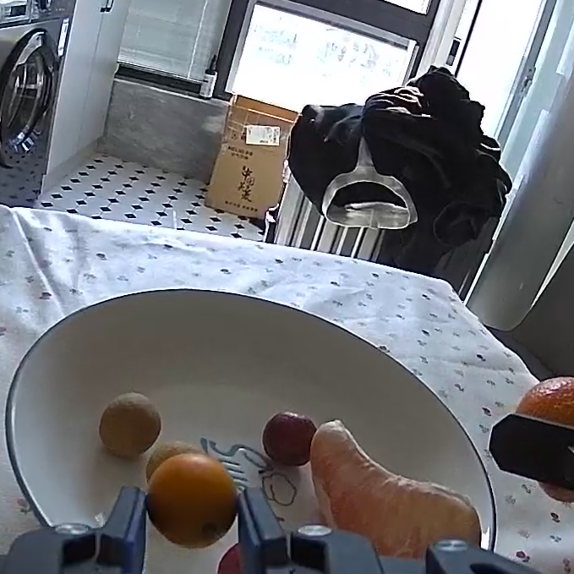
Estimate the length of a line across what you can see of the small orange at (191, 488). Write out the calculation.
Actual span ≈ 2.4 cm
Edges: (188, 547), (194, 453)
Apparent span = sqrt((194 - 188)^2 + (547 - 453)^2) = 94 px
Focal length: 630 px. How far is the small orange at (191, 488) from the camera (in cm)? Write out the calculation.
Distance = focal length * actual span / apparent span = 630 * 2.4 / 94 = 16.1 cm
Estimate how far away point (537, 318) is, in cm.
115.1
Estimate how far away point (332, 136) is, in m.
1.127
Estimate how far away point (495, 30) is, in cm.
162.0
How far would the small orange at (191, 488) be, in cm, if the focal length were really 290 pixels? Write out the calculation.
Distance = focal length * actual span / apparent span = 290 * 2.4 / 94 = 7.4 cm
